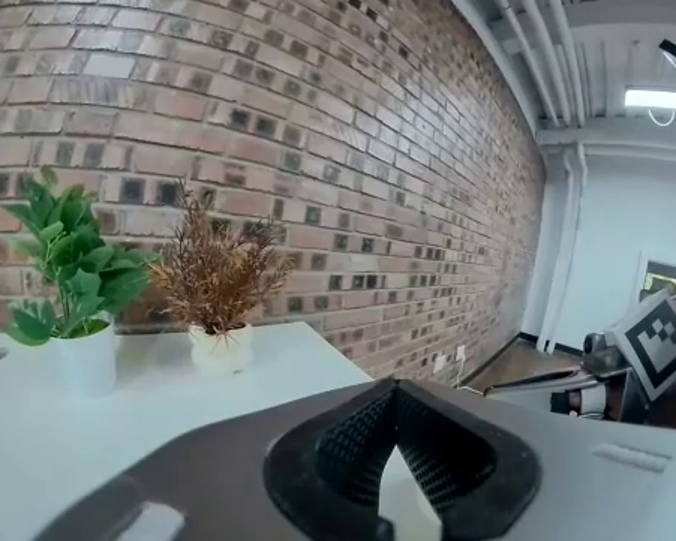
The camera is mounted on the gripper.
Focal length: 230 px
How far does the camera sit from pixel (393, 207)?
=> Depth: 724 mm.
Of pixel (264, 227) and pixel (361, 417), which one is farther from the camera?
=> Pixel (264, 227), it's more distant.
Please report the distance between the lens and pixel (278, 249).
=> Maybe 557 mm.
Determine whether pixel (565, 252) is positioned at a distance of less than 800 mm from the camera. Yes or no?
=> No
